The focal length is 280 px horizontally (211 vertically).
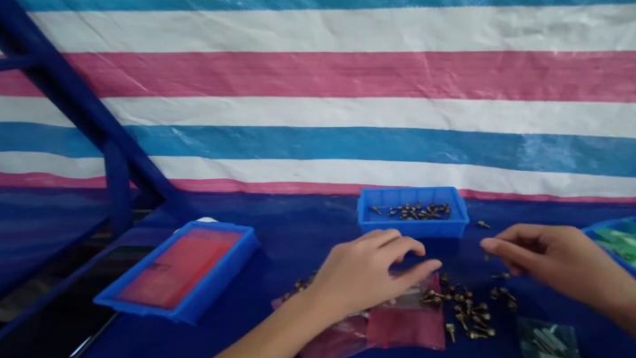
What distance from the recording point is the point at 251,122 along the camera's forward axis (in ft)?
1.55

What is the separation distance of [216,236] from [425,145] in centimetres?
34.6

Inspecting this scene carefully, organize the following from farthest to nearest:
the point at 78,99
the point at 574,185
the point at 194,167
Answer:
1. the point at 194,167
2. the point at 78,99
3. the point at 574,185

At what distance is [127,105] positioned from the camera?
0.49m

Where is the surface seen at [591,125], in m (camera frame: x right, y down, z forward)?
(0.375, -0.101, 0.329)

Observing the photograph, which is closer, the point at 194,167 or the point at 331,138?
the point at 331,138

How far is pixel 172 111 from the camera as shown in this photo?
1.595 feet

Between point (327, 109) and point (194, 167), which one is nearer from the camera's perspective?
point (327, 109)

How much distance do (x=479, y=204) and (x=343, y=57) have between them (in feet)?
1.24

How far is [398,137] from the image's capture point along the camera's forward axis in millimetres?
432

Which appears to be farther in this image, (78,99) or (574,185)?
(78,99)

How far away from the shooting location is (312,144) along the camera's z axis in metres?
0.47

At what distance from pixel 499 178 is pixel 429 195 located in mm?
126

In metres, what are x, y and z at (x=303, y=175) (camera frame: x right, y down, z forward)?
(-0.022, -0.008, 0.535)

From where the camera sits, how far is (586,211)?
0.40 metres

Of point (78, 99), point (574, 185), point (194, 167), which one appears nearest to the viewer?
point (574, 185)

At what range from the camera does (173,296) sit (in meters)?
0.33

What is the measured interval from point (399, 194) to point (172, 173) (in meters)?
0.41

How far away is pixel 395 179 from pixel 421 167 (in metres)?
0.05

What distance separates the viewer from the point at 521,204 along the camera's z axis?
1.413 feet

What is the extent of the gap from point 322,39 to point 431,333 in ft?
1.50

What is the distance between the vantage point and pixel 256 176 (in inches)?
21.12

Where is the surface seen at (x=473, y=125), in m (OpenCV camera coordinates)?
(0.228, -0.105, 0.384)
